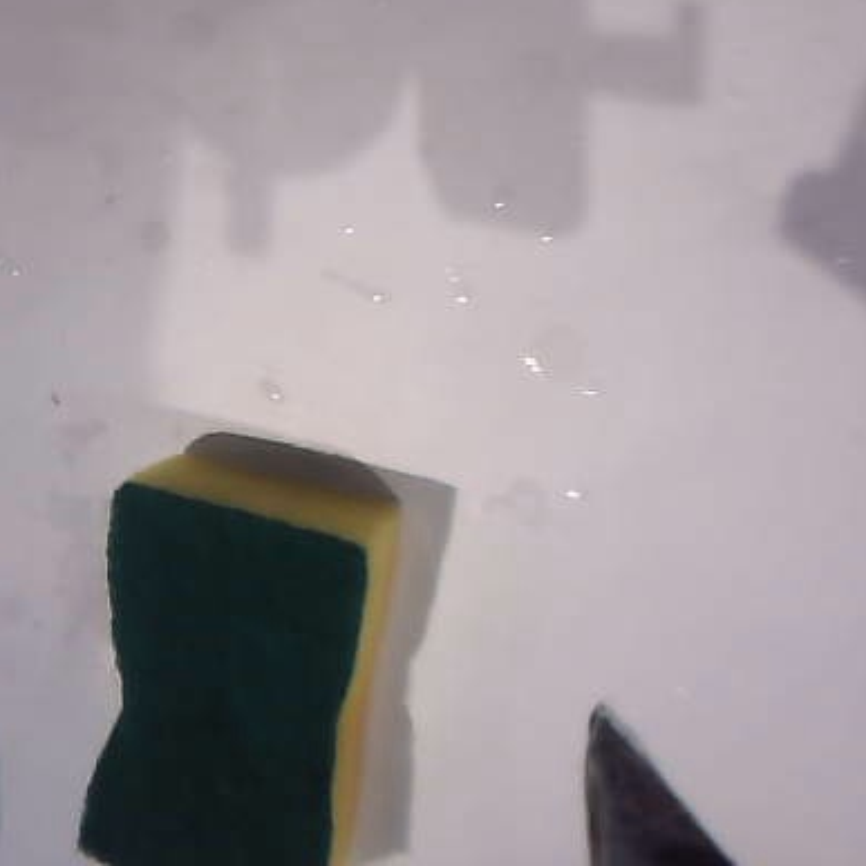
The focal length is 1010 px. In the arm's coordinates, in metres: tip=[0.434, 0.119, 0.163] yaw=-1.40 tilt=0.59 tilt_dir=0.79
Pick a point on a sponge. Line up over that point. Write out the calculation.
Sponge: at (251, 547)
Going straight down, the gripper lands at: (597, 434)
Offset right in the image ≈ -0.074 m
Offset up in the image ≈ -0.028 m
Image right, in the arm's axes = (cos(yaw), sin(yaw)) = (cos(-1.40), sin(-1.40)) = (0.170, -0.985)
Image up, in the arm's axes = (-sin(yaw), cos(yaw)) = (0.985, 0.170)
Move = offset right × image right + offset up × image up = -0.074 × (0.170, -0.985) + (-0.028) × (0.985, 0.170) = (-0.040, 0.068) m
Goal = tip + move = (0.434, 0.119) + (-0.040, 0.068) = (0.394, 0.187) m
Distance to move = √((-0.040)² + 0.068²) = 0.079 m
Lined up before the move (within 0.02 m)? 0.079 ≥ 0.02, so no
